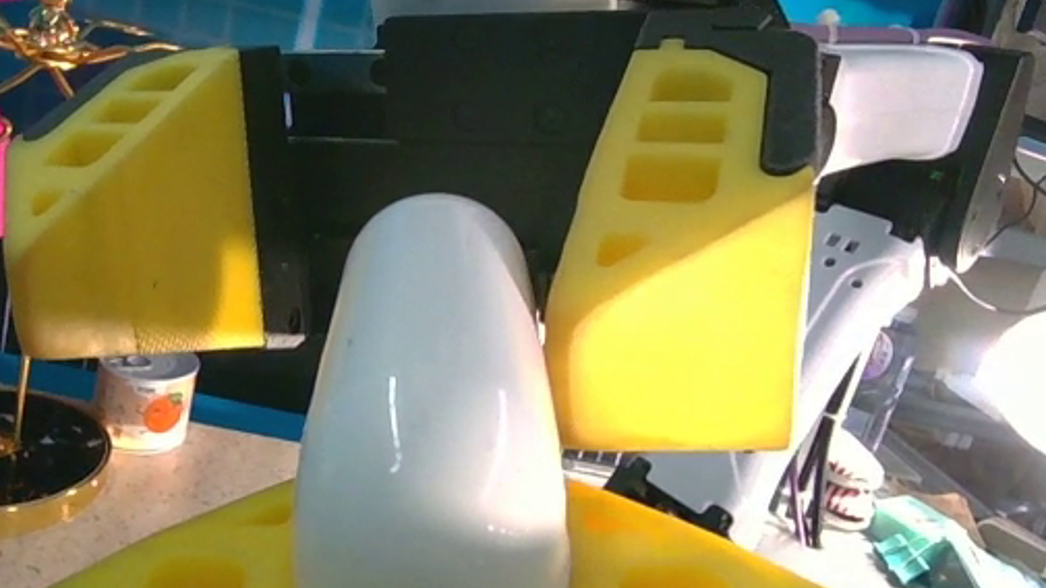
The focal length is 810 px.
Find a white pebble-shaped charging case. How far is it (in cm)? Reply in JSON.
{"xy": [429, 442], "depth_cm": 6.2}
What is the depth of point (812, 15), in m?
0.673
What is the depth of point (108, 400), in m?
0.596
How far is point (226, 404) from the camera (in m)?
0.730
